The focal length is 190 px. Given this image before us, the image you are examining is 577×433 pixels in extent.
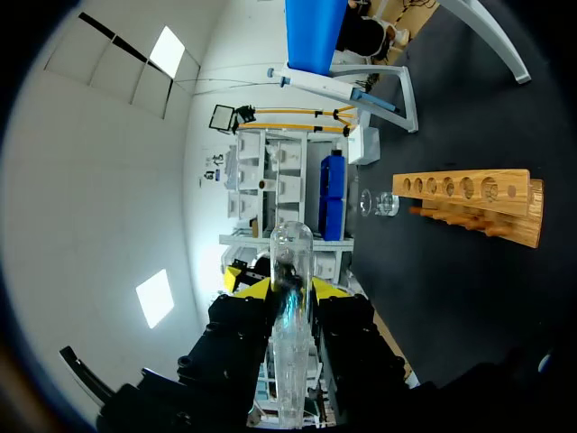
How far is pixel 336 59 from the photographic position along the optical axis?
6.571 ft

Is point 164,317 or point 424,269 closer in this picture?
point 424,269

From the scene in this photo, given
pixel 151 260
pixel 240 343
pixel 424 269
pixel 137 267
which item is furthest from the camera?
pixel 151 260

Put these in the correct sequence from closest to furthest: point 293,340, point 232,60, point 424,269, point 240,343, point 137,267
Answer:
1. point 240,343
2. point 293,340
3. point 424,269
4. point 137,267
5. point 232,60

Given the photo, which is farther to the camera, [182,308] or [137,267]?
[182,308]

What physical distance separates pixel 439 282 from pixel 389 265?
20.4cm

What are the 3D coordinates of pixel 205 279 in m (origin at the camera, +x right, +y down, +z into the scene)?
(-1.357, 1.068, 2.606)

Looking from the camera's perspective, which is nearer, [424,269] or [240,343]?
[240,343]

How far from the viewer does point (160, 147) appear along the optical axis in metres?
1.781

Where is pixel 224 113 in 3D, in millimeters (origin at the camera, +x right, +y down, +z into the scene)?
(-659, -939, 1582)

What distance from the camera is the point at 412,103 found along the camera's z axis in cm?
29.4

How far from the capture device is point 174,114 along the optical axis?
191.5 centimetres

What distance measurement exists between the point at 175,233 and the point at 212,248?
58.7 centimetres

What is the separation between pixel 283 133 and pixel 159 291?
246.1 centimetres

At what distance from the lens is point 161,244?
1.956 meters

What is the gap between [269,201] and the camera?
2.283 meters

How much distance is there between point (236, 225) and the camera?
244.9 centimetres

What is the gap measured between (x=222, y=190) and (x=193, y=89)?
1701 mm

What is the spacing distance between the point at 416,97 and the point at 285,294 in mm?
427

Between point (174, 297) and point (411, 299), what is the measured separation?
2.841 metres

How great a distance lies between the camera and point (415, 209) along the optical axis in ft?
0.790

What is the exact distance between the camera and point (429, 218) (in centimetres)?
28.5

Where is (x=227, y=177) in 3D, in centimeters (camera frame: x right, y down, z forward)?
(-85.0, -43.8, 238.1)
